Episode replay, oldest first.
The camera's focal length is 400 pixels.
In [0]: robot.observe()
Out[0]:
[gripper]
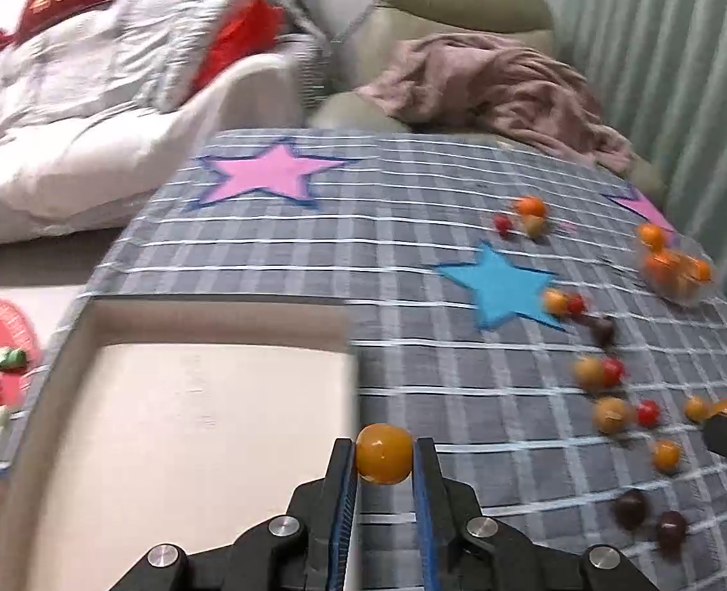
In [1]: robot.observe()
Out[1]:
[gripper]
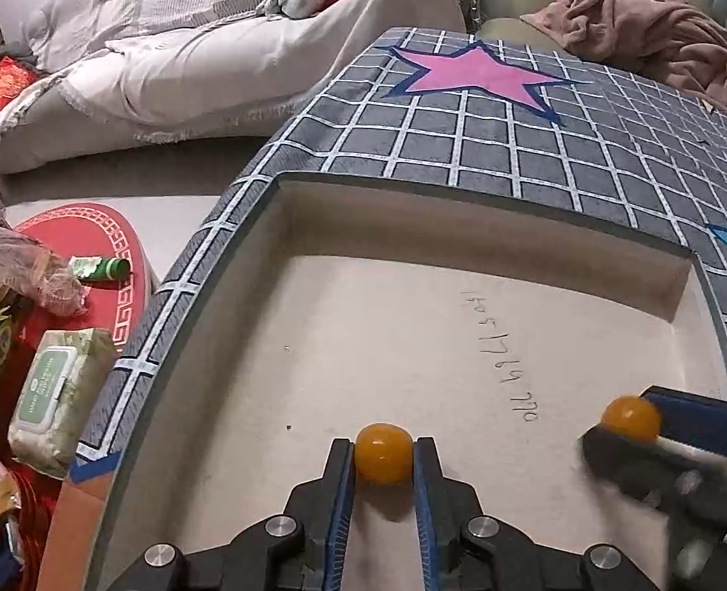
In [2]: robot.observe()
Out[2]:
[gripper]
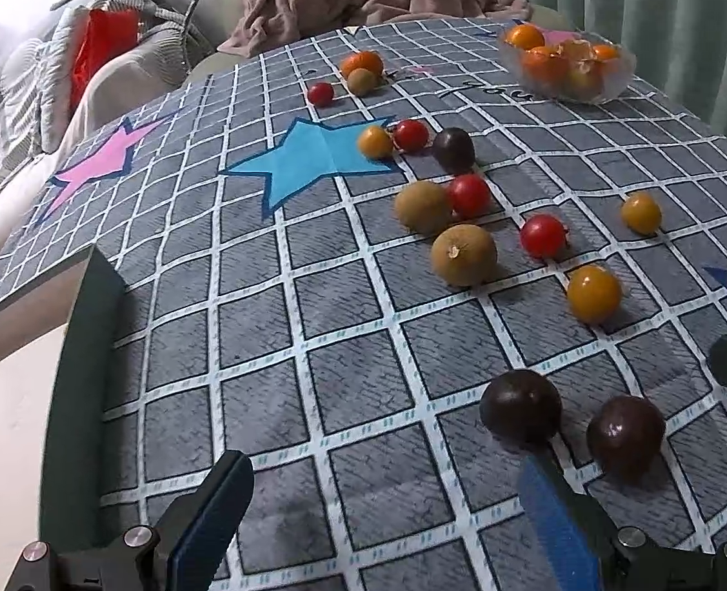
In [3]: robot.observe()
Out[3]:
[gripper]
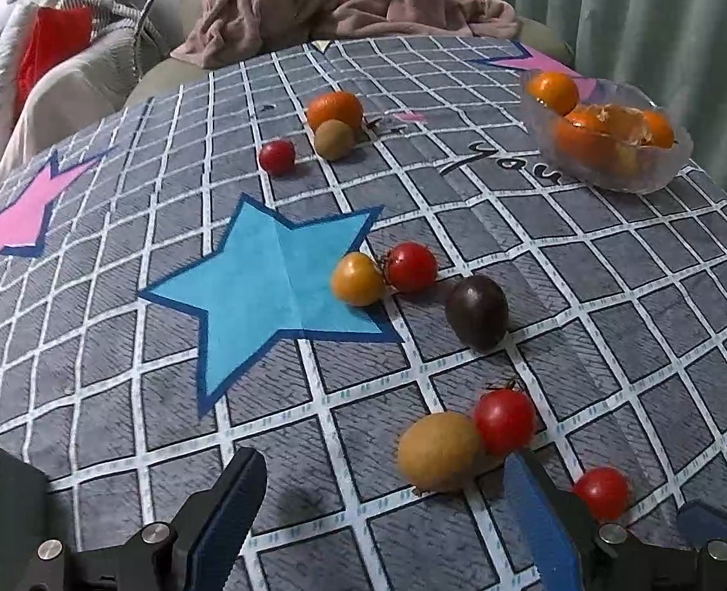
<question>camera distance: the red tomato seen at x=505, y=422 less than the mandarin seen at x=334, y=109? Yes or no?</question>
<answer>yes</answer>
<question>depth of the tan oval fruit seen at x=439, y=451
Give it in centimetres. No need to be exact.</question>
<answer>11 cm</answer>
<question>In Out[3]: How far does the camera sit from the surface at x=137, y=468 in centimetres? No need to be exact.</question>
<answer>13 cm</answer>
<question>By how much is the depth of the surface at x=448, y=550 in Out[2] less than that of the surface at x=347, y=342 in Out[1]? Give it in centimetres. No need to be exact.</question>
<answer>6 cm</answer>
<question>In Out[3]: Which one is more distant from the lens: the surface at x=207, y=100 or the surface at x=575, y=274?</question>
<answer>the surface at x=207, y=100</answer>
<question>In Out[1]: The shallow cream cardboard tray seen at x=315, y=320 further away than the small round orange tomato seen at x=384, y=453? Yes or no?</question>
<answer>yes</answer>
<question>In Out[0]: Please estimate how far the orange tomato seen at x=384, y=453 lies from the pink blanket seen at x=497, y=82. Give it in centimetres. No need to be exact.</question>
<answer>105 cm</answer>
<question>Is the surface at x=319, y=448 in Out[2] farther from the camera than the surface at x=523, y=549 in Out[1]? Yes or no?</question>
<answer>yes</answer>
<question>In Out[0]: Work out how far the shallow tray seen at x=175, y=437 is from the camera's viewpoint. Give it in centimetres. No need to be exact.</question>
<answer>21 cm</answer>
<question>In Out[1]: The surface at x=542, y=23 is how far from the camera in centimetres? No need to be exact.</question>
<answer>68 cm</answer>
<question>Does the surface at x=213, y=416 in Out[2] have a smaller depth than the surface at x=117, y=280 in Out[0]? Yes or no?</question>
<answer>yes</answer>
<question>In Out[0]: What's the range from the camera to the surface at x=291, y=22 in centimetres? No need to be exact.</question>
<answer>126 cm</answer>
